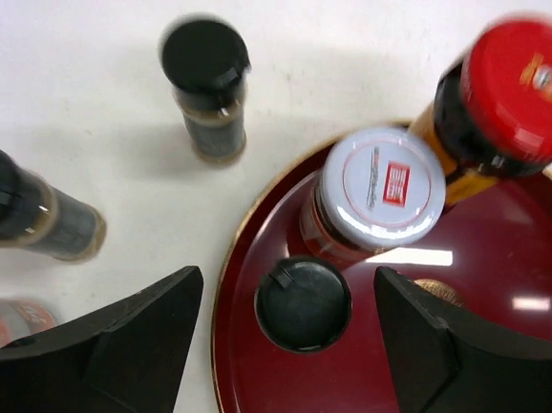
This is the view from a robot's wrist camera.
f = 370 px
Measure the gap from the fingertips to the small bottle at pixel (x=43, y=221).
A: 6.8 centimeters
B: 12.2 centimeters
B

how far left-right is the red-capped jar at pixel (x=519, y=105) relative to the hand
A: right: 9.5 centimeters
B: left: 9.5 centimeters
A

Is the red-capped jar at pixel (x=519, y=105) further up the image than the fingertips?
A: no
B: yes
B

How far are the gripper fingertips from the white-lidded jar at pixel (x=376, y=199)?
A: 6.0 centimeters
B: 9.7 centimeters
A

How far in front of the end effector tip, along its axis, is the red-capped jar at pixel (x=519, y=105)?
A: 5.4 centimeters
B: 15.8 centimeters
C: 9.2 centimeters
A

